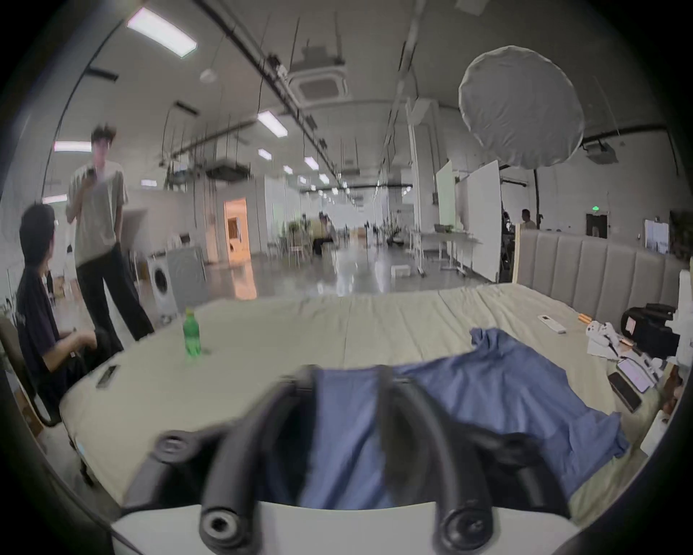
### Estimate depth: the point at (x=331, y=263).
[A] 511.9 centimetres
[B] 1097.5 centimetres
A

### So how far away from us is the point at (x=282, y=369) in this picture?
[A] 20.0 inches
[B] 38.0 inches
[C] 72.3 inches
A

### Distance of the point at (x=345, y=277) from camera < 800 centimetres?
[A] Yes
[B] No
A

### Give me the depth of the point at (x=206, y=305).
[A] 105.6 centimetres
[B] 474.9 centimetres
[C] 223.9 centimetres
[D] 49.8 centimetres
A

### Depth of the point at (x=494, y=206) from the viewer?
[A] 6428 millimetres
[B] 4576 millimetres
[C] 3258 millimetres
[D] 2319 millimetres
D

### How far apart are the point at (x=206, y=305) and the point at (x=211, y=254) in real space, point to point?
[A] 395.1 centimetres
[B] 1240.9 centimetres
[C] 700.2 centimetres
C

